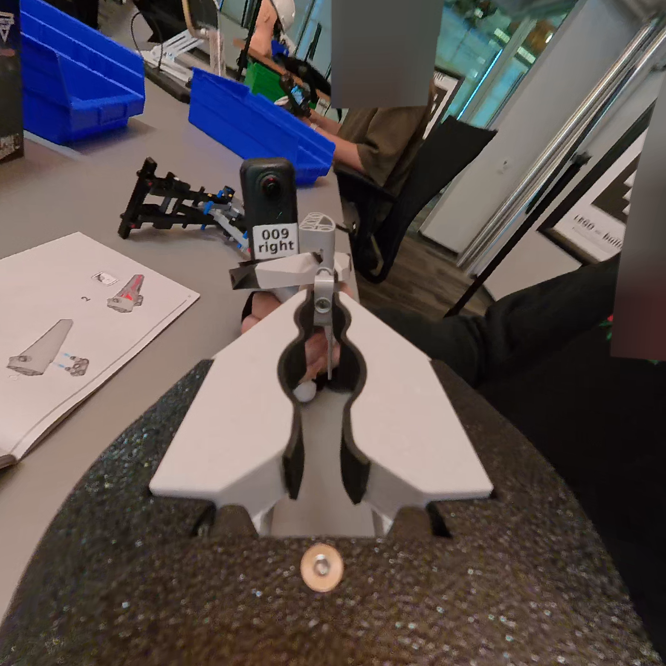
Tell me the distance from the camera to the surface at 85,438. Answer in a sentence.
Along the camera's viewing axis, the surface at 85,438 is 7.8 inches out.
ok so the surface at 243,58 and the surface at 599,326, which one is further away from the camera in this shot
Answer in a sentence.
In this photo, of the surface at 243,58 and the surface at 599,326, the more distant one is the surface at 243,58.
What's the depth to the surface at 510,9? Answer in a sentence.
Along the camera's viewing axis, the surface at 510,9 is 159.4 inches out.
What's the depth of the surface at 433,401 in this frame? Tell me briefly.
The camera depth at the surface at 433,401 is 3.3 inches.
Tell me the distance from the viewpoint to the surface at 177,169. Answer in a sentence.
The camera sees the surface at 177,169 at a depth of 20.9 inches.
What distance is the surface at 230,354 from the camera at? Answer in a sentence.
The camera sees the surface at 230,354 at a depth of 3.9 inches.
